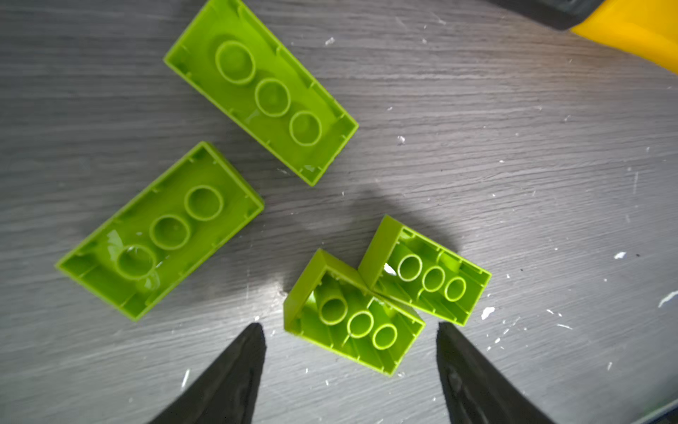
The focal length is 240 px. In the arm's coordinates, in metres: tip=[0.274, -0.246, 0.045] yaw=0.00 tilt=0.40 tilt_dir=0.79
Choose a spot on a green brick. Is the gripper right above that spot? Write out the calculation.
Green brick: at (408, 268)
Where the gripper would land: (336, 316)
Error right in the picture ≈ 0.038 m
Error up in the picture ≈ 0.015 m
Picture right, in the arm's axes = (cos(yaw), sin(yaw)) = (cos(0.00), sin(0.00)) = (1.000, 0.000)
Picture up, in the arm's axes = (-sin(yaw), cos(yaw)) = (0.000, 1.000)
Move = error right × picture right + error up × picture up = 0.038 × (1.000, 0.000) + 0.015 × (0.000, 1.000) = (0.038, 0.015) m
New position = tip + move = (0.274, -0.246) + (0.038, 0.015) = (0.312, -0.231) m
Distance to move = √(0.038² + 0.015²) = 0.041 m
Lined up (within 0.02 m)? 0.041 ≥ 0.02, so no
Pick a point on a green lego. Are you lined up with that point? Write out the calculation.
Green lego: at (187, 214)
Where the gripper would land: (336, 316)
Error right in the picture ≈ -0.057 m
Error up in the picture ≈ 0.046 m
Picture right, in the arm's axes = (cos(yaw), sin(yaw)) = (cos(0.00), sin(0.00)) = (1.000, 0.000)
Picture up, in the arm's axes = (-sin(yaw), cos(yaw)) = (0.000, 1.000)
Move = error right × picture right + error up × picture up = -0.057 × (1.000, 0.000) + 0.046 × (0.000, 1.000) = (-0.057, 0.046) m
New position = tip + move = (0.274, -0.246) + (-0.057, 0.046) = (0.217, -0.200) m
Distance to move = √((-0.057)² + 0.046²) = 0.073 m
Lined up (within 0.02 m)? 0.073 ≥ 0.02, so no
